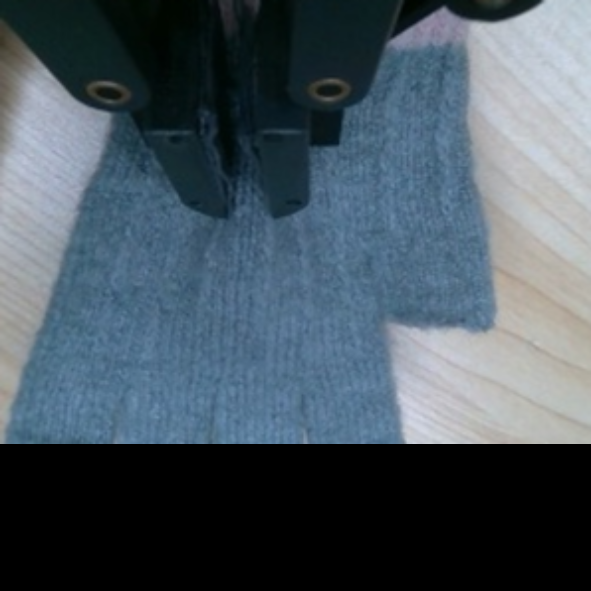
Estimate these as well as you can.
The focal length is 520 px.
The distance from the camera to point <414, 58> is 10 cm.
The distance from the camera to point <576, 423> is 16 cm.
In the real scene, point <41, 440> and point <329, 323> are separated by 8 cm, point to point.
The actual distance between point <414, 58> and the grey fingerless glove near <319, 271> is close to 5 cm.
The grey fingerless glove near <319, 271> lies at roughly 12 cm from the camera.
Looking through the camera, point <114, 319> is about 12 cm away.
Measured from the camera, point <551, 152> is 13 cm away.
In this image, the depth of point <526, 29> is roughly 13 cm.
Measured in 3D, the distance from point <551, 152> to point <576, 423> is 9 cm.
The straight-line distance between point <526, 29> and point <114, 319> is 12 cm.
